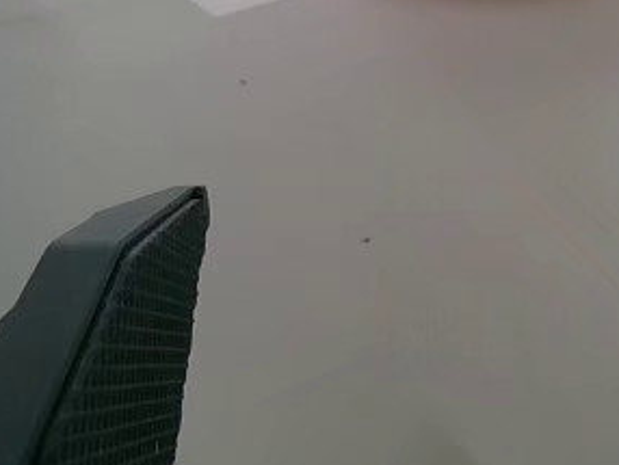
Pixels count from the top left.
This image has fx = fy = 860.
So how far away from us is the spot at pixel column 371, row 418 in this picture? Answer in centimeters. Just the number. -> 15.5
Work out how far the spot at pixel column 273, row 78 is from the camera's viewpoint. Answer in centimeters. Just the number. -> 25.6
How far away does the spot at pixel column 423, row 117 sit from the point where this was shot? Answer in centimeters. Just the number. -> 23.3
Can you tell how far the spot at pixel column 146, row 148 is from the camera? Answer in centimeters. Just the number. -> 23.2
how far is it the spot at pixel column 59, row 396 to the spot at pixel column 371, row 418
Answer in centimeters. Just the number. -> 9.7
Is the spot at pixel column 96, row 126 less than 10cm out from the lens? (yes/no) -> no
